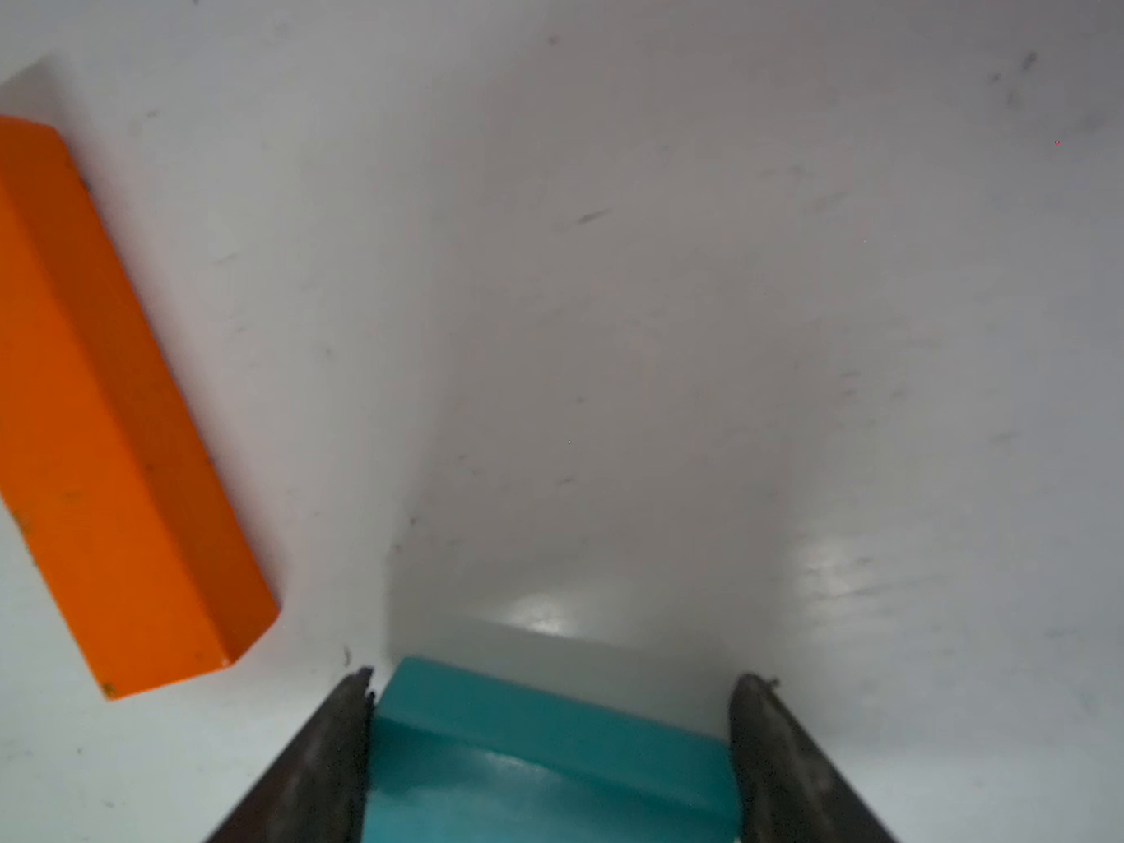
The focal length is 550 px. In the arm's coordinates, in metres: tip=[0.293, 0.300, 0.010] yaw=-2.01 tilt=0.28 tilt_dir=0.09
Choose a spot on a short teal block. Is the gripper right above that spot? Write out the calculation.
Short teal block: pixel (542, 782)
Where the gripper would land: (537, 709)
Error right in the picture ≈ 0.003 m
Error up in the picture ≈ 0.000 m
Picture right, in the arm's axes = (cos(yaw), sin(yaw)) = (cos(-2.01), sin(-2.01)) = (-0.425, -0.905)
Picture up, in the arm's axes = (-sin(yaw), cos(yaw)) = (0.905, -0.425)
Move = error right × picture right + error up × picture up = 0.003 × (-0.425, -0.905) + 0.000 × (0.905, -0.425) = (-0.001, -0.003) m
Target = tip + move = (0.293, 0.300) + (-0.001, -0.003) = (0.292, 0.297) m
Distance to move = √((-0.001)² + (-0.003)²) = 0.003 m
Lined up (within 0.02 m)? 0.003 < 0.02, so yes
